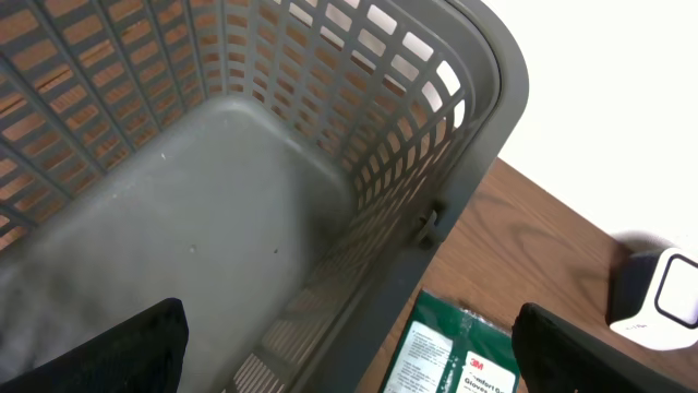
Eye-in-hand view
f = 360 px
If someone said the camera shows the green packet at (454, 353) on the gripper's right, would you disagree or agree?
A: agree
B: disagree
A
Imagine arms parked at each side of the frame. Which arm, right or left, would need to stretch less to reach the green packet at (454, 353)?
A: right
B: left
A
